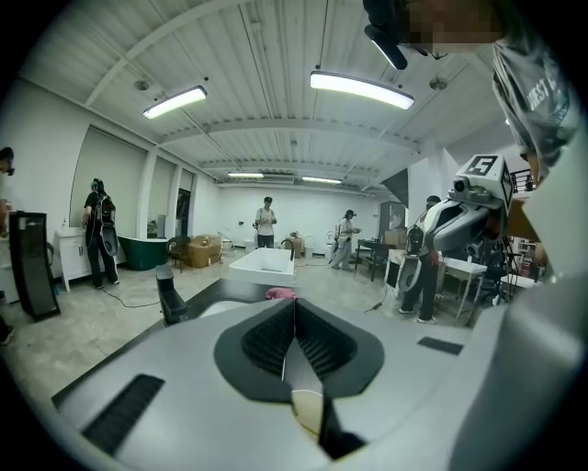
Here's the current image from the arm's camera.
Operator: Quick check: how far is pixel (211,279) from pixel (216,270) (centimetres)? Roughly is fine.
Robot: 43 cm
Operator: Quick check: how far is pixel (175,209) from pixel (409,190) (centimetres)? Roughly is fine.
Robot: 590 cm
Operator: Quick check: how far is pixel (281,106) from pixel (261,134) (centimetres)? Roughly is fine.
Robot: 91 cm
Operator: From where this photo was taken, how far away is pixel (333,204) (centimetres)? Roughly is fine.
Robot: 473 cm
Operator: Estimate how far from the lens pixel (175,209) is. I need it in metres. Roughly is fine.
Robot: 3.15 m
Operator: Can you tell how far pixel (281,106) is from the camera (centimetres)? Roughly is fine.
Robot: 166 cm
